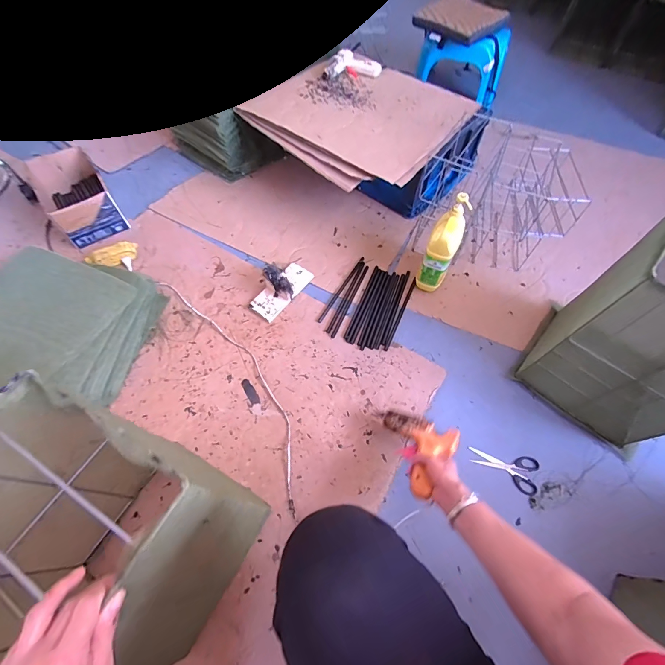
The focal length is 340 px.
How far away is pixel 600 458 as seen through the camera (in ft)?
2.510

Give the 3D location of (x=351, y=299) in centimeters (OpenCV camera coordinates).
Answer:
(5.3, -9.3, 97.0)

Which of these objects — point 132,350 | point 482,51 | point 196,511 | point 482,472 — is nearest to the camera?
point 196,511

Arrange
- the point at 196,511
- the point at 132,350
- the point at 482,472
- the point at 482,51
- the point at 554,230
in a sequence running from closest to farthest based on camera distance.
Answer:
the point at 196,511 → the point at 482,472 → the point at 132,350 → the point at 554,230 → the point at 482,51

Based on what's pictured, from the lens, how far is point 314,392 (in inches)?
33.01

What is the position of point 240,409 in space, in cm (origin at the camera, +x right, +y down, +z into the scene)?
(-22.1, 18.4, 81.6)

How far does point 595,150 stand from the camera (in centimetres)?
118.2

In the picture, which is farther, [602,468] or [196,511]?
[602,468]

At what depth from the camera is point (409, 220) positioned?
1.135 meters

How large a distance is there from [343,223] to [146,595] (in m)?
1.017

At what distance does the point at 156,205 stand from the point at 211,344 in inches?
23.99

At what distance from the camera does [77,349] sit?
0.740 metres

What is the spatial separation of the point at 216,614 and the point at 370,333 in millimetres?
671

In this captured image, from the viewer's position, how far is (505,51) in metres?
1.350

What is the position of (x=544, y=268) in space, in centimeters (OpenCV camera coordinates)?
(63.3, -19.1, 101.3)

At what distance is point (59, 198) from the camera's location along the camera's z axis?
3.726 ft

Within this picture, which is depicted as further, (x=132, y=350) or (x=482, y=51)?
(x=482, y=51)

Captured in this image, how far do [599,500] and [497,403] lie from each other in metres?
0.270

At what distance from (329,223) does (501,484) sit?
0.877 meters

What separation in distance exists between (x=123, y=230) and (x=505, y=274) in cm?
121.1

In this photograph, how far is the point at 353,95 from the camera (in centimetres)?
110.5

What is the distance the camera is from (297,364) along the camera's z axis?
0.875 meters

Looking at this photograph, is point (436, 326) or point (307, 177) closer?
point (436, 326)
